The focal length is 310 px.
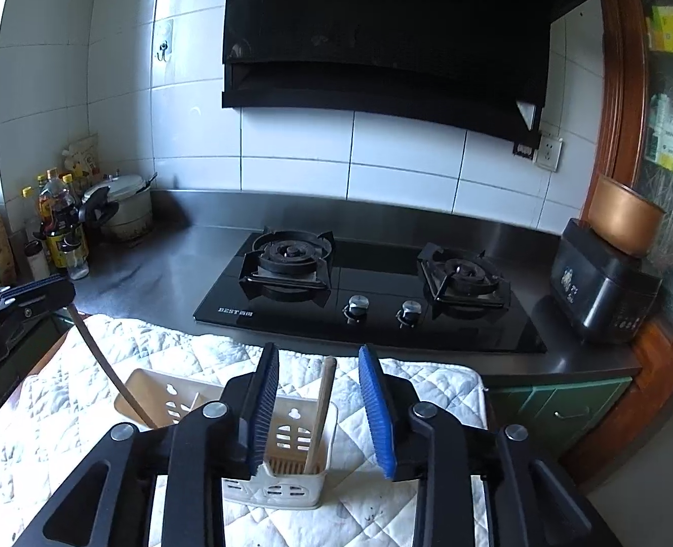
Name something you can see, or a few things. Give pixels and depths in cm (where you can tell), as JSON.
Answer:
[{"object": "wooden chopstick", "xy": [323, 411]}, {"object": "pot", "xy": [124, 208], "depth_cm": 76.6}, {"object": "black appliance", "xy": [605, 284]}, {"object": "black two-burner gas hob", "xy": [367, 295]}, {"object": "white quilted cloth", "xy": [195, 355], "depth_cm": 45.8}]

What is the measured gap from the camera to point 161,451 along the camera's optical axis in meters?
0.06

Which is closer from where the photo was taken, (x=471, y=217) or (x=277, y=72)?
(x=277, y=72)

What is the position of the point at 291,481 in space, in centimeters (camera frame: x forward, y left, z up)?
(22.7, 3.6, -18.2)

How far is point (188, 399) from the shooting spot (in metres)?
0.27

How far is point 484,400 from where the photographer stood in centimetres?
42.5

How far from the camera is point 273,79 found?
712 millimetres

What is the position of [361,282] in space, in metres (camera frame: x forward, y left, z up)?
(0.746, -0.061, -0.021)

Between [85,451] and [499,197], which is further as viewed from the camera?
[499,197]

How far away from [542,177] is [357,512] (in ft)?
3.39

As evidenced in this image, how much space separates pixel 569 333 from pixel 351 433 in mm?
627

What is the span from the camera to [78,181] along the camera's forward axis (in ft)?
2.51

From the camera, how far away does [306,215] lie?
3.075ft

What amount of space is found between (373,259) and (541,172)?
2.097 ft

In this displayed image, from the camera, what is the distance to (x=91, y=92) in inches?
29.38

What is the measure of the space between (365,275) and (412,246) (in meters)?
0.26

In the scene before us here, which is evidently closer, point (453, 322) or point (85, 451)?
point (85, 451)

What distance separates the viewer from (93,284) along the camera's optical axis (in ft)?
2.04
